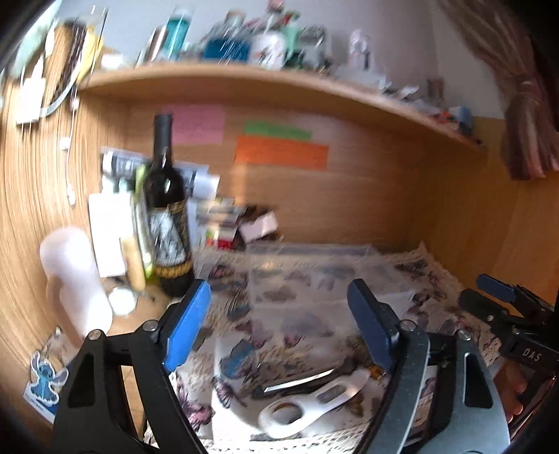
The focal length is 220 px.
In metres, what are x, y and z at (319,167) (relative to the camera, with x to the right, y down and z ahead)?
(0.089, -0.132, 0.470)

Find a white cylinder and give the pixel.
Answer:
(75, 286)

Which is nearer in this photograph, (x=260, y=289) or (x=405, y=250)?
(x=260, y=289)

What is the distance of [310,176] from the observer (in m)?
0.48

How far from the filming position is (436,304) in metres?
0.35

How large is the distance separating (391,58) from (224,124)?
0.49 meters

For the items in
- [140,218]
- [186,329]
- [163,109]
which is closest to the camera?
[186,329]

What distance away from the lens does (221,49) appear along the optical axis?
0.20m

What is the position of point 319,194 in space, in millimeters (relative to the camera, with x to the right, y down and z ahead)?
(93, -75, 496)

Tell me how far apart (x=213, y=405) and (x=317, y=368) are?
0.14m

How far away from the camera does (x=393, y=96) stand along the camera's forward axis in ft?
0.78

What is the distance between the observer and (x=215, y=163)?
430 millimetres

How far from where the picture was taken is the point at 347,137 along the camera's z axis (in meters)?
0.45

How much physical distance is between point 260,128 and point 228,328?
379 millimetres

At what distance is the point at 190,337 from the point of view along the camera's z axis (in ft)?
0.26

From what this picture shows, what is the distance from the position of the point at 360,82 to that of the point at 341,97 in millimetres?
37

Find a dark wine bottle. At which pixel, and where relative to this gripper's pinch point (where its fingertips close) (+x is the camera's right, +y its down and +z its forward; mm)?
(168, 210), offset (-151, -56, 132)

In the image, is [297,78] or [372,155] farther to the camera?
[372,155]

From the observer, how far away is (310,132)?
43.5 centimetres

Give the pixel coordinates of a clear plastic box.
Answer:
(314, 276)
